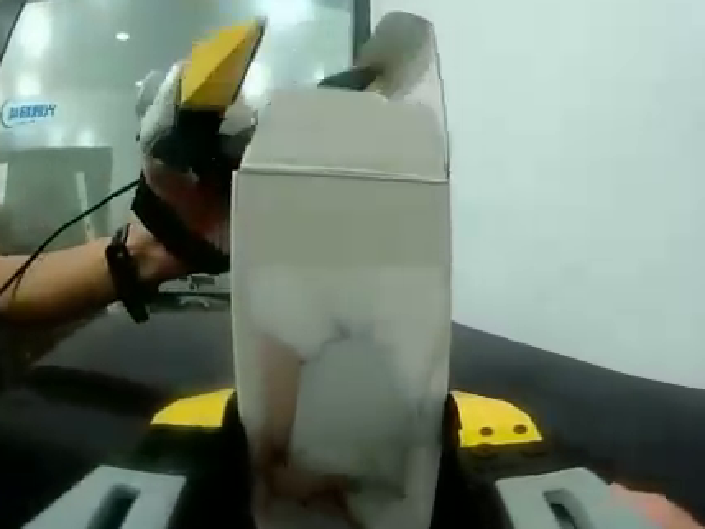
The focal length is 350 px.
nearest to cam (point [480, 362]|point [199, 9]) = Point [480, 362]
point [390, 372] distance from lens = 91 mm
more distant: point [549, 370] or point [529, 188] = Point [529, 188]
